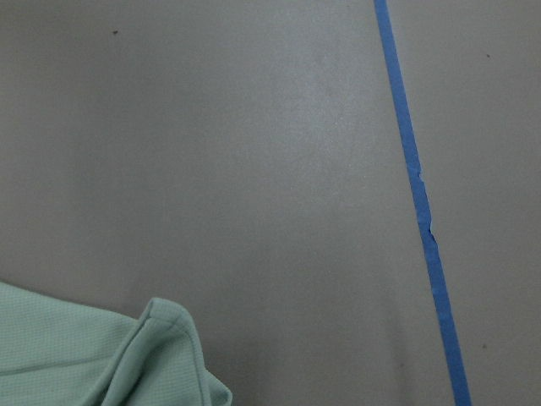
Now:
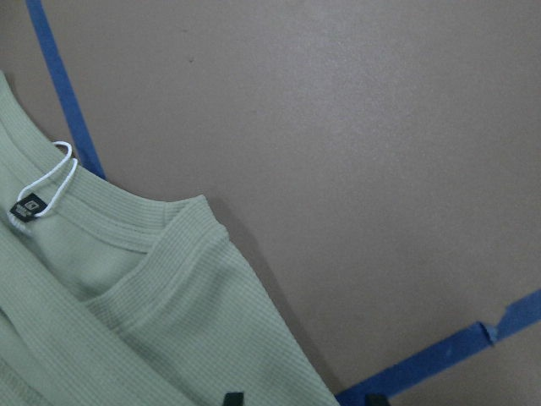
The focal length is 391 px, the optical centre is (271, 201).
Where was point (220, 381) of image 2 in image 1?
out of view
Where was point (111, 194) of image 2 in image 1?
out of view
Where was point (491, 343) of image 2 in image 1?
out of view
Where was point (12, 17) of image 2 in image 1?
out of view
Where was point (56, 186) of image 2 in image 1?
out of view
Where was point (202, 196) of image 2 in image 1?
out of view
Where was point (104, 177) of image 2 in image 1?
out of view
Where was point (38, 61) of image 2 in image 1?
out of view
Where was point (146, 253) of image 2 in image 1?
out of view
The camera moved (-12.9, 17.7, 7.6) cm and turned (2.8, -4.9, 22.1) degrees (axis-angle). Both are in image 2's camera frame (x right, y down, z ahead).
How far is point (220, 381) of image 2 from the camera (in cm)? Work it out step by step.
Match in image 1: out of view, so can't triangulate
Depth by eye ≈ 16.7 cm
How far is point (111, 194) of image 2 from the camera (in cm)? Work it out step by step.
Match in image 1: out of view, so can't triangulate
Depth by eye ≈ 20.3 cm
